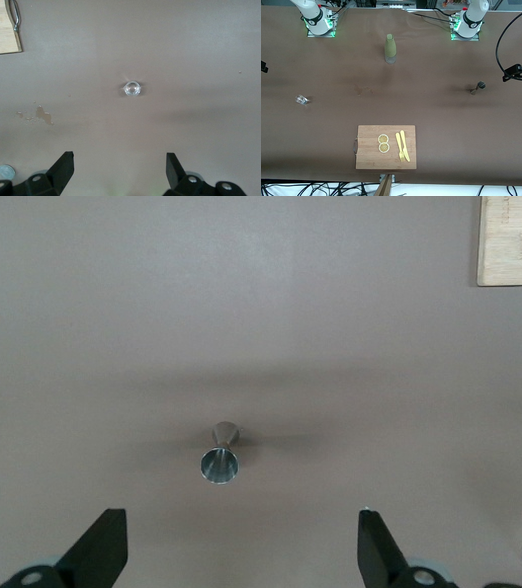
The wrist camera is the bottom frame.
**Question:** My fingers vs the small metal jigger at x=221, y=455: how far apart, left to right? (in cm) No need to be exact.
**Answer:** Roughly 5 cm left.

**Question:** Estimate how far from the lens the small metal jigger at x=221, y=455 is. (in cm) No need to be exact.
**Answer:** Estimated at 49 cm.

